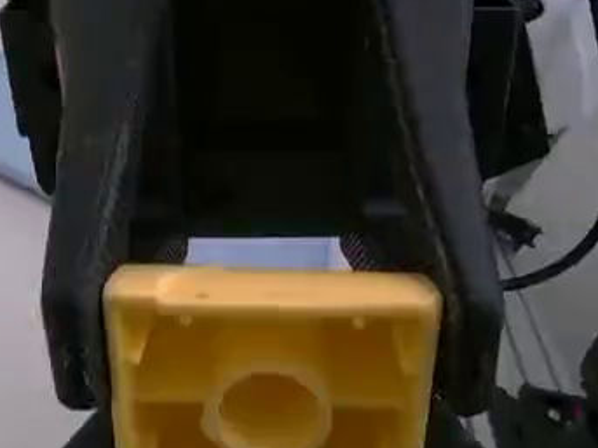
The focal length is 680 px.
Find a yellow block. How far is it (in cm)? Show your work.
Position in the image: (272, 356)
Edge pixels: (114, 423), (426, 423)
Size in pixels = 426 - 114 = 312 px
True size ~ 3.1 cm
Depth = focal length * true size / size in pixels = 680 * 3.1 / 312 = 6.8 cm
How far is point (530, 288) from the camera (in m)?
0.811
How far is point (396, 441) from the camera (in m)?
0.069
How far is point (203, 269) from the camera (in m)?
0.067
